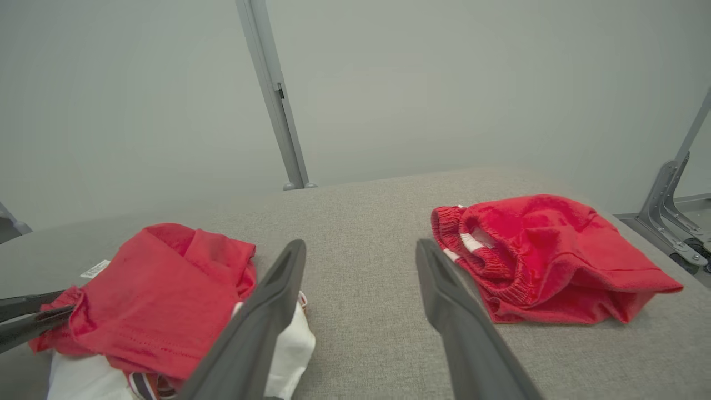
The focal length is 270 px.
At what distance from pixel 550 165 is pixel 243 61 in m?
0.825

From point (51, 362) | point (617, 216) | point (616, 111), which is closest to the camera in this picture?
point (51, 362)

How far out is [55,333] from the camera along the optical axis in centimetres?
20.7

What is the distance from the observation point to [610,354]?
0.186 meters

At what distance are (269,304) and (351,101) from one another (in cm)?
66.3

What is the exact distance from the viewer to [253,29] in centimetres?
59.3

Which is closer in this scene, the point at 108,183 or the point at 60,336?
the point at 60,336

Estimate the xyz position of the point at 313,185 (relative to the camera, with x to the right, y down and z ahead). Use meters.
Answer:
(-0.118, -0.106, 0.788)

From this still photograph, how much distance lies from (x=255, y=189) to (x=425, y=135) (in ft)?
1.655

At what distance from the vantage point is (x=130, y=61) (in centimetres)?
62.9

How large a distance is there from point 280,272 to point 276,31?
671 millimetres

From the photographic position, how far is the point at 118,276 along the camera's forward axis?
0.211 metres

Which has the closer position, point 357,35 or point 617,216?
point 357,35

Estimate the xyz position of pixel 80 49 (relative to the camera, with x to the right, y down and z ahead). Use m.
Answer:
(-0.645, -0.410, 0.613)

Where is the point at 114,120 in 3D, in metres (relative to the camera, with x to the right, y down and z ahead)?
(-0.635, -0.271, 0.709)

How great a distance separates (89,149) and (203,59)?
455mm

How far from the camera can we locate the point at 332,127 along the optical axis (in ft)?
2.285

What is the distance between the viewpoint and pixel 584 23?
0.543 metres

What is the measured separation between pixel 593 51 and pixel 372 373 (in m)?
0.797

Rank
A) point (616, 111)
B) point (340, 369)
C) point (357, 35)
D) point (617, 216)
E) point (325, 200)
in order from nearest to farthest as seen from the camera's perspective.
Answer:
point (340, 369), point (325, 200), point (357, 35), point (616, 111), point (617, 216)

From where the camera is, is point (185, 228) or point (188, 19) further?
point (188, 19)

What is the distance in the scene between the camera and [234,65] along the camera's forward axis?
0.636m

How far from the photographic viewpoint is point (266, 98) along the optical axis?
676mm
